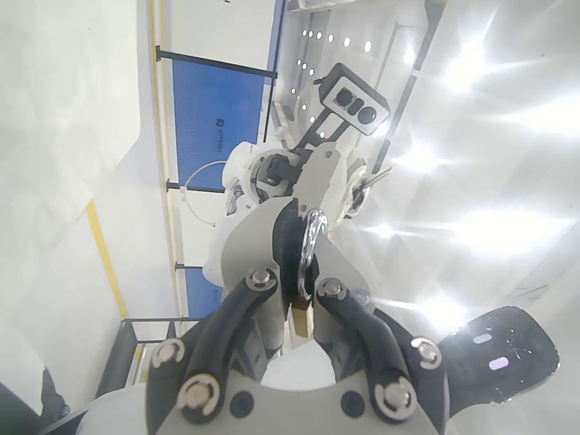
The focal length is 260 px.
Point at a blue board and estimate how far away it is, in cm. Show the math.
Position in the image: (217, 103)
Endpoints: (175, 122), (259, 118)
Span in the image = √((259 − 175)² + (122 − 118)²) = 84 px
Actual span ≈ 92.1 cm
Depth = focal length × actual span ÷ span in the image = 260 × 92.1 ÷ 84 = 285.1 cm
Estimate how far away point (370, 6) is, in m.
5.158
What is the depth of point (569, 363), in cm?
203.9
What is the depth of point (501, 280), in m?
2.718
